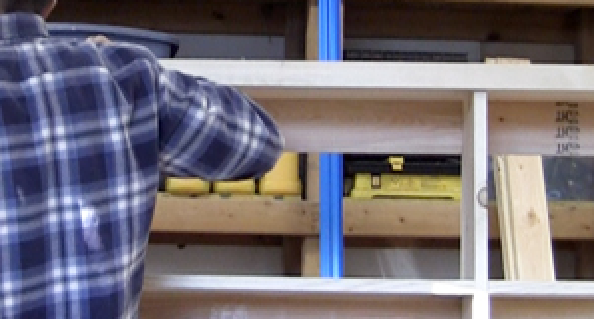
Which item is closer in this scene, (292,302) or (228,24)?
(292,302)

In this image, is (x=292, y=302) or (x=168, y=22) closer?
(x=292, y=302)

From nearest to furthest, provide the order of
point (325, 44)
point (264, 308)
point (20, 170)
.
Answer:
point (20, 170) < point (264, 308) < point (325, 44)

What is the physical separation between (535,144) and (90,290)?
896mm

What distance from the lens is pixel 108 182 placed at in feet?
4.14

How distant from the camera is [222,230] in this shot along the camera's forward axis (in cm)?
276

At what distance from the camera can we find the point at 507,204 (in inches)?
111

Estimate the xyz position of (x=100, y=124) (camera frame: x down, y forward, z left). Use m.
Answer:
(-0.04, 1.26, 0.22)

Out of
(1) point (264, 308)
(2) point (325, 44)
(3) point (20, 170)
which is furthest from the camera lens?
(2) point (325, 44)

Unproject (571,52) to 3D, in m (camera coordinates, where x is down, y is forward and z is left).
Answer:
(-0.31, 3.32, -0.79)

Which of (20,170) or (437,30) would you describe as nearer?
(20,170)

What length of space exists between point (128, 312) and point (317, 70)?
0.54m

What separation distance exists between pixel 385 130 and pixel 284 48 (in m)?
1.42

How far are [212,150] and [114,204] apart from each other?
0.19 meters

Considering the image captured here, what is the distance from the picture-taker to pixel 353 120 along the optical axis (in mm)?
1849

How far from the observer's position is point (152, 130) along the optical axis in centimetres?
133

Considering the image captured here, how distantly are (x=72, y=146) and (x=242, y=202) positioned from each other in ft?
5.08

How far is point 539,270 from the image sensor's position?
2.74 metres

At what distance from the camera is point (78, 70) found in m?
1.27

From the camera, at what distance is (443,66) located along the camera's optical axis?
67.6 inches

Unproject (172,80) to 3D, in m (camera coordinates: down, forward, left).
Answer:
(-0.10, 1.38, 0.15)

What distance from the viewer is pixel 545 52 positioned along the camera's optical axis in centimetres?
332

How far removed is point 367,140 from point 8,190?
78cm
